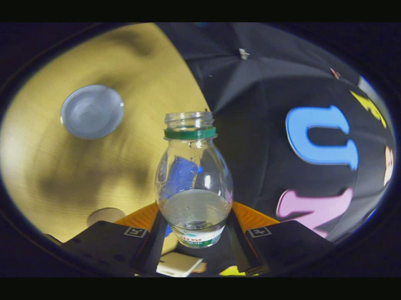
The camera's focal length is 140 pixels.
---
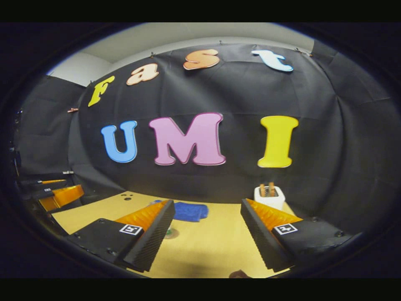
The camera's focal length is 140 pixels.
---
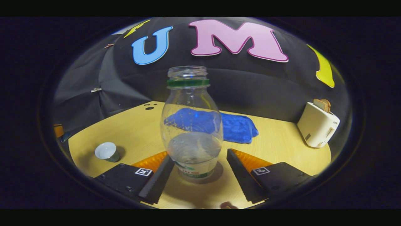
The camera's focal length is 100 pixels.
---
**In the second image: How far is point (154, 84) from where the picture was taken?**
61.5 centimeters.

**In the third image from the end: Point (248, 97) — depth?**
44.0 centimeters.

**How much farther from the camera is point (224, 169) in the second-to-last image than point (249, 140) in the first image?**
17.8 centimeters.

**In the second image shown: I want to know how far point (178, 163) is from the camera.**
67.6 centimeters.

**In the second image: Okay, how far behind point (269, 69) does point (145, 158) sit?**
25.6 centimeters.

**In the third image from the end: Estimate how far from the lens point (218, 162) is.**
8.9 centimeters.

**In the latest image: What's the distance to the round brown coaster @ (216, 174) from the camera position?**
18.0 centimeters.

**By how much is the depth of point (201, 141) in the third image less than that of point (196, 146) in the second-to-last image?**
53.6 centimeters.

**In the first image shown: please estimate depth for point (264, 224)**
7.5 centimeters.

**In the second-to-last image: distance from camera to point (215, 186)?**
66.4 centimeters.

